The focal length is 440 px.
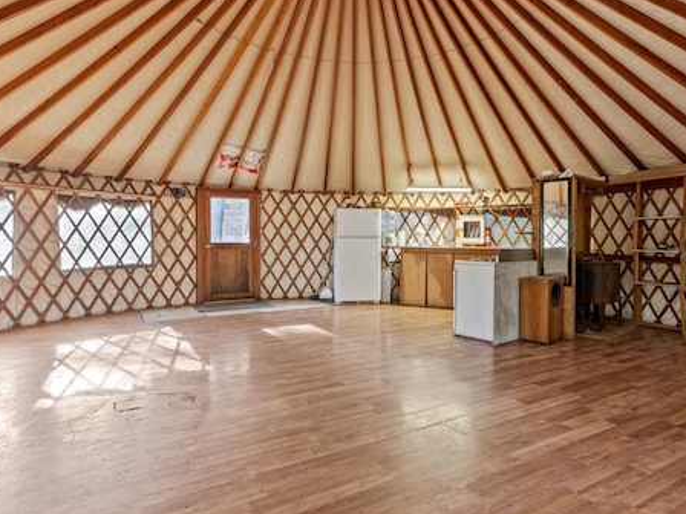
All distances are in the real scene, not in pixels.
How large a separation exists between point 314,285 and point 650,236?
15.0 feet

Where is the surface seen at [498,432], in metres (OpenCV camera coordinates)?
(0.79, 0.88, 2.19)

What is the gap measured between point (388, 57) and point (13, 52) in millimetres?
2949

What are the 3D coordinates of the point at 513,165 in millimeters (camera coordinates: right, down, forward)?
(2180, -1158, 5442)

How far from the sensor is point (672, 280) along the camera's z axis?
4574mm

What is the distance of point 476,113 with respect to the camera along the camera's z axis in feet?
15.6

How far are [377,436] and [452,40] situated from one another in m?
3.29

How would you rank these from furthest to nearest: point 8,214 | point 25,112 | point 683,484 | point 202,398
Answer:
point 8,214
point 25,112
point 202,398
point 683,484

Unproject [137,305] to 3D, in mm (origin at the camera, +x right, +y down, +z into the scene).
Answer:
(-2611, 612, 5983)

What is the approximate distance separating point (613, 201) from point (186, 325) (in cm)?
519

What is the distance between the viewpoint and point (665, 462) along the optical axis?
6.04 feet

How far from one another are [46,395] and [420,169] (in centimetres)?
476

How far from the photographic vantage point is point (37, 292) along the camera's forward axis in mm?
5184

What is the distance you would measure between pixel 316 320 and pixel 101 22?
344 cm

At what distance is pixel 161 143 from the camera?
519cm

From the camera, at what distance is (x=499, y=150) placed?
5.25 meters

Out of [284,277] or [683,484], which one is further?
[284,277]

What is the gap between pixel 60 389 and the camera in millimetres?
3048

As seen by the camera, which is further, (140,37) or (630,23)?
(140,37)

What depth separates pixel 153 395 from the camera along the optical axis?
2878 millimetres

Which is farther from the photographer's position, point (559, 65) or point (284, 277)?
point (284, 277)

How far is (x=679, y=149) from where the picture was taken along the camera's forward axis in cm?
403

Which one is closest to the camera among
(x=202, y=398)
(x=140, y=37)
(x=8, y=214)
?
(x=202, y=398)
